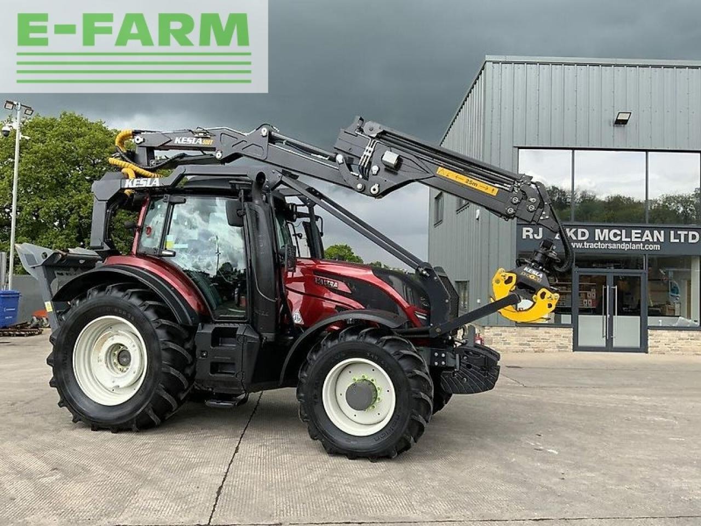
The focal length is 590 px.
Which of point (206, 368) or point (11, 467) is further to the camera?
point (206, 368)

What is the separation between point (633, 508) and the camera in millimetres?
4145

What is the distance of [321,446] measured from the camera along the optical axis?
549cm

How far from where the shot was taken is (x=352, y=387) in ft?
17.1

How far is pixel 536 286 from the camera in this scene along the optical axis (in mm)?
5504

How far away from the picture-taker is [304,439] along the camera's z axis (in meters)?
5.76

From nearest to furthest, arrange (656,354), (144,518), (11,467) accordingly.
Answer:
(144,518)
(11,467)
(656,354)

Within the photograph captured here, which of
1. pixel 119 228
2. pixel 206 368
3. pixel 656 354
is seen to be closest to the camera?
pixel 206 368

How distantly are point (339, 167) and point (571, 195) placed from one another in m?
10.8

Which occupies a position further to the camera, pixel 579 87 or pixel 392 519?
pixel 579 87

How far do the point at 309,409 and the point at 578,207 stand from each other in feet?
39.1

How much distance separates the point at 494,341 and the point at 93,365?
10.6m

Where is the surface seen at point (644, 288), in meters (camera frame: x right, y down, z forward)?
(7.44, 0.64, 14.86)

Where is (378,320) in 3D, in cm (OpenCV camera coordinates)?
(25, 51, 521)

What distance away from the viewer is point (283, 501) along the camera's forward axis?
4.12 m

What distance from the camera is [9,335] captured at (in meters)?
16.2

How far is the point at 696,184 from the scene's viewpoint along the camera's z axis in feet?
49.4

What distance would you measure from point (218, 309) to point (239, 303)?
234 millimetres

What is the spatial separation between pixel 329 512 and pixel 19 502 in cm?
212

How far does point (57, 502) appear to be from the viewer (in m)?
4.03

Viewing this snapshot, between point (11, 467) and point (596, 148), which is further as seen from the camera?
point (596, 148)

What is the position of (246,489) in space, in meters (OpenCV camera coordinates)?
(-0.77, 1.67, 4.34)

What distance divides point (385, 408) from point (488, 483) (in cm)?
107
